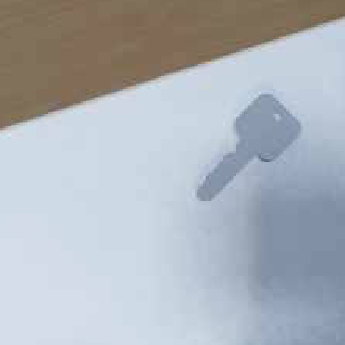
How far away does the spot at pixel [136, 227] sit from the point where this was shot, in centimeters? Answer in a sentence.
It's about 30.3 cm away.
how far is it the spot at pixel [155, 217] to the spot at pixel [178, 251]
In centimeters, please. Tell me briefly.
About 1.6 cm.
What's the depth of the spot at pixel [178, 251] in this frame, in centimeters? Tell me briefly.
Estimated at 30.5 cm.
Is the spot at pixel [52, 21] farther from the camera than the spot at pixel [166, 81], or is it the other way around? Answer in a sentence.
The spot at pixel [52, 21] lies farther out.
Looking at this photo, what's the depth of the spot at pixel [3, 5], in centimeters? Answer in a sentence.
That's 125.1 cm.
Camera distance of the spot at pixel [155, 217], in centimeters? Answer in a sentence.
It's 30.6 cm away.
